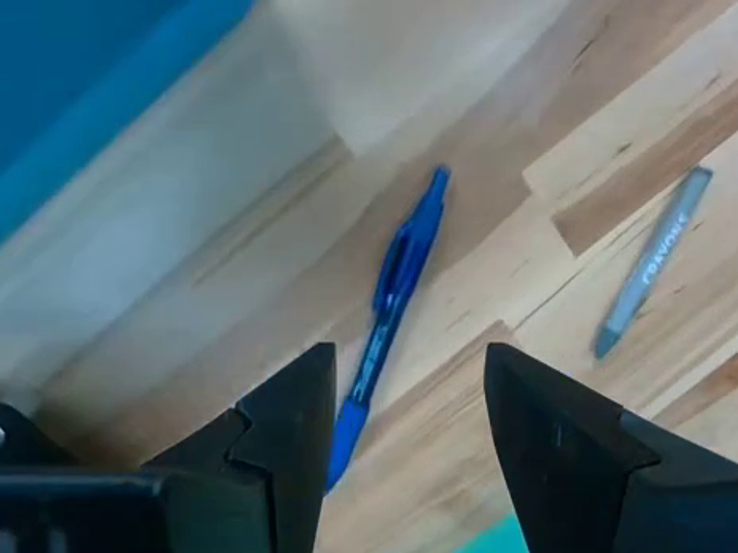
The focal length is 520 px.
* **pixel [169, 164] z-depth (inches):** 7.3
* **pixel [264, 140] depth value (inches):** 7.4
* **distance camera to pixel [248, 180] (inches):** 7.5
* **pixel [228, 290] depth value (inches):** 7.8
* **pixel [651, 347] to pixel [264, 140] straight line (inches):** 7.3
